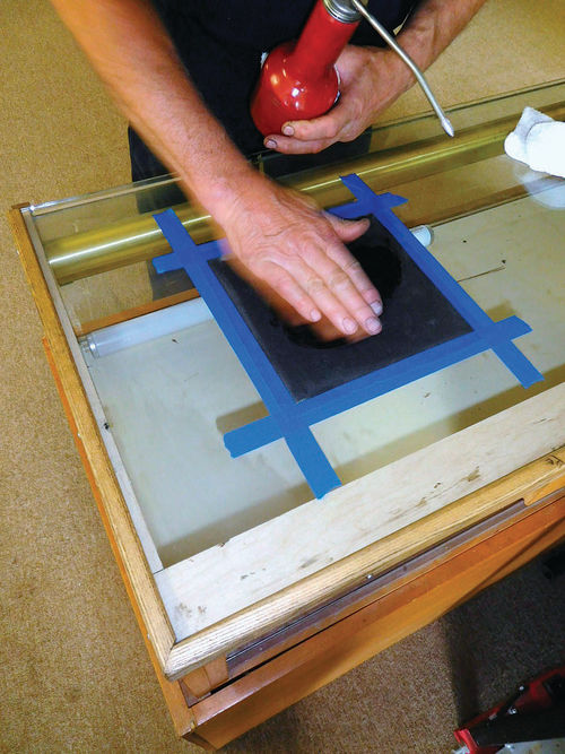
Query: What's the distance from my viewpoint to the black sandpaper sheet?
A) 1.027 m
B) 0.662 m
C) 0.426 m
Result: B)
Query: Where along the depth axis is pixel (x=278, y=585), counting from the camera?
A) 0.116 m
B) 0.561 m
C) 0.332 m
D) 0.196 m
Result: B)
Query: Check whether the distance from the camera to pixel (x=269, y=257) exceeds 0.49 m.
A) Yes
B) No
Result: A)
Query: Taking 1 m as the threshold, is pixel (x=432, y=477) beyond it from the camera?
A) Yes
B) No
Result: B)
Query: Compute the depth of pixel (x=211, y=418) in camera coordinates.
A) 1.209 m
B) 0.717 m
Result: B)
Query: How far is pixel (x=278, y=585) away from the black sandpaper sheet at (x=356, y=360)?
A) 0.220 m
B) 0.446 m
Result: A)
